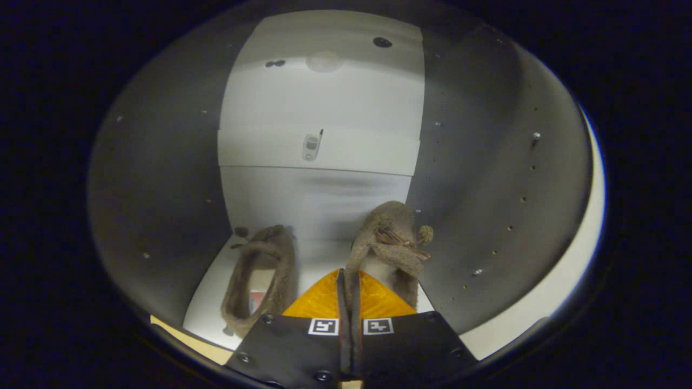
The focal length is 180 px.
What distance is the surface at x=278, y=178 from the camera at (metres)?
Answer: 0.272
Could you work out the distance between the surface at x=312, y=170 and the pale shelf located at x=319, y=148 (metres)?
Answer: 0.042
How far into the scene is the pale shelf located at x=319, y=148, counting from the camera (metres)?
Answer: 0.262
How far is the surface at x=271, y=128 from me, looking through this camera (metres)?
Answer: 0.236
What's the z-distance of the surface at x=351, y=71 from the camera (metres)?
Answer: 0.212
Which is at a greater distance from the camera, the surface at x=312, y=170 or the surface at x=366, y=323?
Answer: surface at x=312, y=170
